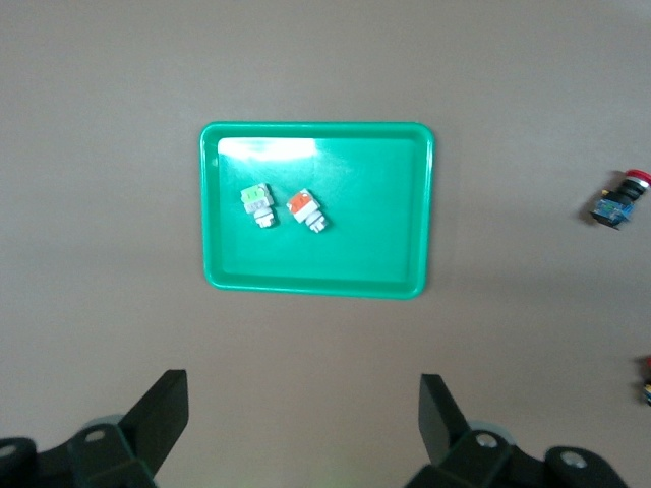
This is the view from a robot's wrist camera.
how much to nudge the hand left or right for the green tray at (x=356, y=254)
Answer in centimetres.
5.2 centimetres right
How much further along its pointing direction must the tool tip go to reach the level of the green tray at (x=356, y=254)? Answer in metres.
about 0.443 metres
